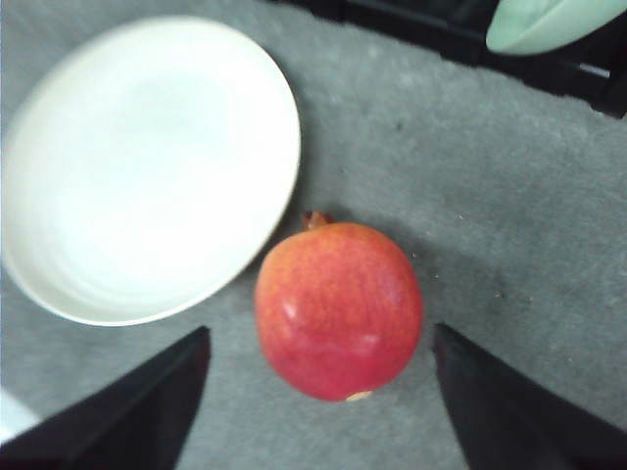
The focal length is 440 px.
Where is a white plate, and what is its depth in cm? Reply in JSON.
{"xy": [153, 151], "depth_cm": 29.4}
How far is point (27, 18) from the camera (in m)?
0.357
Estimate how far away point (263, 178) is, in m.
0.261
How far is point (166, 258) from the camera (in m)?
0.271
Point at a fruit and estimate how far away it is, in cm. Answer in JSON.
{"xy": [338, 301], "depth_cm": 17.0}
